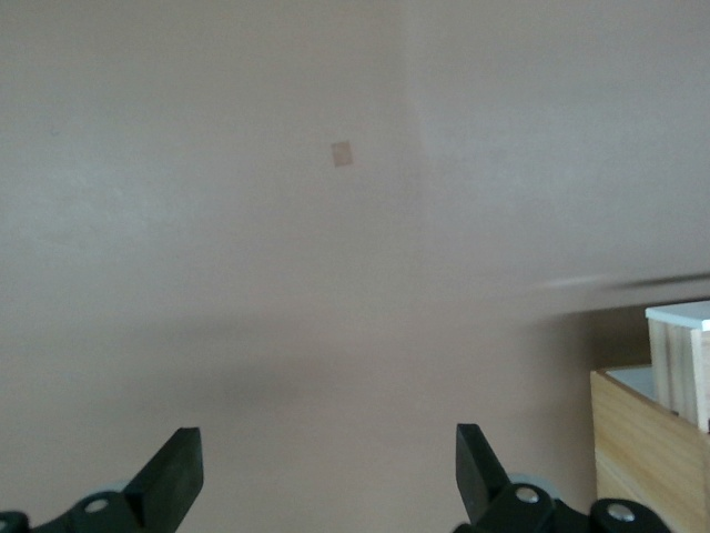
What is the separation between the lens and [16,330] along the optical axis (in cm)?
58.1

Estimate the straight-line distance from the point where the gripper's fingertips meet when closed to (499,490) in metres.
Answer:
0.071

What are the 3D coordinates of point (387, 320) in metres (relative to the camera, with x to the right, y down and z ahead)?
(0.038, 0.064, 0.562)

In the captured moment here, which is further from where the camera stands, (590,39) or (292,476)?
(292,476)

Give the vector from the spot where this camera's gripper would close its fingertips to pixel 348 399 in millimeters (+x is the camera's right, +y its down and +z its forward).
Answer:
(-3, 108, 410)

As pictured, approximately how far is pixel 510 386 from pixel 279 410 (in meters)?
0.310

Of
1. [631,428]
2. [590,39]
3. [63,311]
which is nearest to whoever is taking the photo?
[631,428]

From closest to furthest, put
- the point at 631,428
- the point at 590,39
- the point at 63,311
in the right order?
the point at 631,428 → the point at 590,39 → the point at 63,311

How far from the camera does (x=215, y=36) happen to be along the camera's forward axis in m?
0.534

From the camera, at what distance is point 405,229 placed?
550 millimetres

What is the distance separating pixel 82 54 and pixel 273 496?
633mm

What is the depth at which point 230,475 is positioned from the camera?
590 mm

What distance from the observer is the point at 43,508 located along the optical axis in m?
0.604

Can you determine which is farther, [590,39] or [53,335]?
[53,335]

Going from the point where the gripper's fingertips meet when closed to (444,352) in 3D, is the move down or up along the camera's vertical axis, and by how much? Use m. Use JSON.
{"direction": "down", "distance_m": 0.044}

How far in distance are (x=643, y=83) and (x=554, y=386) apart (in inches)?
15.56

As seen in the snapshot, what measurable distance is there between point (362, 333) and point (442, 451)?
0.636 ft

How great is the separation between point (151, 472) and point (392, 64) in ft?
1.726

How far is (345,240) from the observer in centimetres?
55.4

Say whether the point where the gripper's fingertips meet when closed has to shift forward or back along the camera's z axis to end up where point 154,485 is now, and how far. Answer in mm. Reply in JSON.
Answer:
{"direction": "back", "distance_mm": 49}

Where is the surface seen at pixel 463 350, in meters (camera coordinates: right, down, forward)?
(0.137, 0.103, 0.563)

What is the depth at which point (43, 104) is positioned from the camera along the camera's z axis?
54.9 cm

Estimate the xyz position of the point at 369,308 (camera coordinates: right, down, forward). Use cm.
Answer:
(1.5, 4.8, 56.1)

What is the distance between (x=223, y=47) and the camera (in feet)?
1.755

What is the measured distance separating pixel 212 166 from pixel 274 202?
0.092 metres

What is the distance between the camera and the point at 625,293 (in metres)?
0.548
